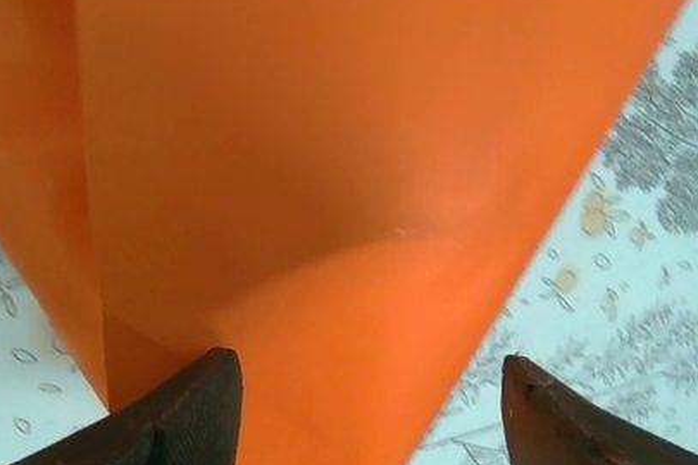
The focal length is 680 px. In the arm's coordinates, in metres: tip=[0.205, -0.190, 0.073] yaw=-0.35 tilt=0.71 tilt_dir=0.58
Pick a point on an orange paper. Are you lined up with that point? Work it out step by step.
Orange paper: pixel (280, 114)
Where the gripper would land if lowered straight down: (341, 341)
Error right in the picture: about -0.018 m
Error up in the picture: about 0.054 m
Picture right, in the arm's axes = (cos(yaw), sin(yaw)) = (cos(-0.35), sin(-0.35)) = (0.939, -0.343)
Picture up, in the arm's axes = (-sin(yaw), cos(yaw)) = (0.343, 0.939)
Move = error right * picture right + error up * picture up = -0.018 * (0.939, -0.343) + 0.054 * (0.343, 0.939) = (0.002, 0.057) m
New position = tip + move = (0.205, -0.190) + (0.002, 0.057) = (0.207, -0.133) m
Distance to move = sqrt(0.002^2 + 0.057^2) = 0.057 m
Lined up (within 0.02 m)? 0.057 >= 0.02, so no
